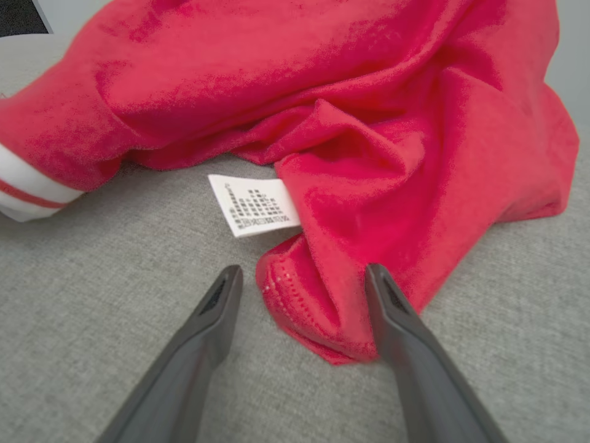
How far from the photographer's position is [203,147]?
0.156m

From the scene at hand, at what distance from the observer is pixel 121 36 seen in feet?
0.416

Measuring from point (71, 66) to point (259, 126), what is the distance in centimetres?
7.4

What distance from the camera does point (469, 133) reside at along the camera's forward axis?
12.5 cm

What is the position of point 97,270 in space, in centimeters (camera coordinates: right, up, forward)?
(-7.8, -1.9, 11.8)

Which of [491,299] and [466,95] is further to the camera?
[466,95]

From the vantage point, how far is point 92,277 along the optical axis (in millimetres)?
116

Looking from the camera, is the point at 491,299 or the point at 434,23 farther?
the point at 434,23

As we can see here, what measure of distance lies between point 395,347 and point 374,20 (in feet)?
0.467

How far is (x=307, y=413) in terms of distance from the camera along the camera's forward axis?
3.19 inches

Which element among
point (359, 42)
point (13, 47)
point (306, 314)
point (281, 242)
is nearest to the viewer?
point (306, 314)

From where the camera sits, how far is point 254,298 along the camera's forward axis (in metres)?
0.107

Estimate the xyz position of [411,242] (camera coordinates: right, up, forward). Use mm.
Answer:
(43, -8, 110)

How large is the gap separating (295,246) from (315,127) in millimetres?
58

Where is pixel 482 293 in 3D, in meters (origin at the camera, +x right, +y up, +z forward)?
(0.067, -0.026, 0.105)

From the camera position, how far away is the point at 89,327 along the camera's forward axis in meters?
0.102

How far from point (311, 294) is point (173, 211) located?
7.9 cm

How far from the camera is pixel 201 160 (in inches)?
6.30

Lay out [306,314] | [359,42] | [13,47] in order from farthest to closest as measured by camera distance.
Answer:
[13,47], [359,42], [306,314]

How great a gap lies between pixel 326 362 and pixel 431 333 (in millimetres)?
34

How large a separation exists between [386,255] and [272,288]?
0.045 meters

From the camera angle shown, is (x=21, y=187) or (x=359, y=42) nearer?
(x=21, y=187)

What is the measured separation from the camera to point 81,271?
4.66 inches
